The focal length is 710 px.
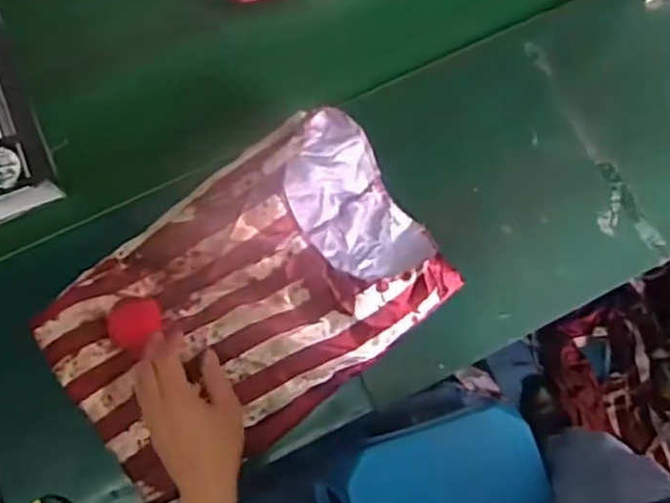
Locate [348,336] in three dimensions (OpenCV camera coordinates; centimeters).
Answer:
(1.5, 9.1, 75.4)

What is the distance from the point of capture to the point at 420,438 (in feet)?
3.433

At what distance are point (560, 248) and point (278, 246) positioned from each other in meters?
0.348

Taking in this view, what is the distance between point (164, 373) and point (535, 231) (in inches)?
19.04

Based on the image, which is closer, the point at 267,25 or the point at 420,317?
the point at 420,317

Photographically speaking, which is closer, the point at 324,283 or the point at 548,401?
the point at 324,283

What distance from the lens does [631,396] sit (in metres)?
1.438

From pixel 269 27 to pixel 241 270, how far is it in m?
0.404

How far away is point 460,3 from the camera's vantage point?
995 millimetres

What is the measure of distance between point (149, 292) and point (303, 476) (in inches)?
25.75

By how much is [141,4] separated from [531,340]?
3.331 ft

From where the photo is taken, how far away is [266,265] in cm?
76.4

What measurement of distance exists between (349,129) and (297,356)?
252 mm

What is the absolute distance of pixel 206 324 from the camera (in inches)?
29.82

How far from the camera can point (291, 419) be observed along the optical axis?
750 millimetres

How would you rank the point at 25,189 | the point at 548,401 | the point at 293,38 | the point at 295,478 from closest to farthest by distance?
1. the point at 25,189
2. the point at 293,38
3. the point at 295,478
4. the point at 548,401

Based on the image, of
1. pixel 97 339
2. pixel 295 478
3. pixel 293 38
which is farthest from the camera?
pixel 295 478

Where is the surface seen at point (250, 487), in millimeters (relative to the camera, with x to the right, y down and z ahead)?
(-154, 430, 1292)

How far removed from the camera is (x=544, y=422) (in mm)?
1479

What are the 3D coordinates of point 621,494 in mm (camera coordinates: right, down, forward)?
(312, 266, 772)

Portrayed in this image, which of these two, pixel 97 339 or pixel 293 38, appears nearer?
pixel 97 339

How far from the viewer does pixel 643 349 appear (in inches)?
58.06

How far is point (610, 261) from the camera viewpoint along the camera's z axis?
850 millimetres
